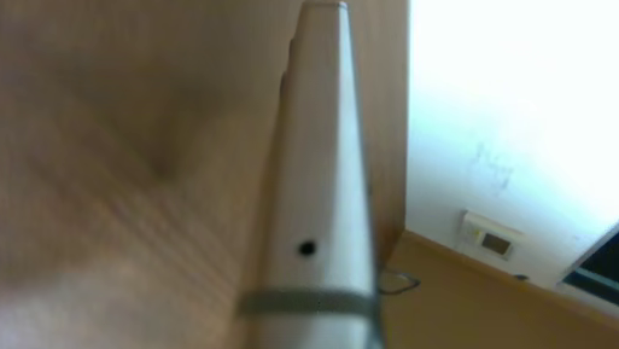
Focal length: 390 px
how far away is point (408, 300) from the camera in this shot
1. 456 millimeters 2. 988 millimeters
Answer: 2. 988 millimeters
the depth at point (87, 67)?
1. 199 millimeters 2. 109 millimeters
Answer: 1. 199 millimeters
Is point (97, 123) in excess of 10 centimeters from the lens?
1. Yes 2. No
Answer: 1. Yes
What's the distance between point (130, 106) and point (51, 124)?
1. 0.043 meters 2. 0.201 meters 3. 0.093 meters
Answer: 1. 0.043 meters
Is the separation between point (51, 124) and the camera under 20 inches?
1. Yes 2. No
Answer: 1. Yes
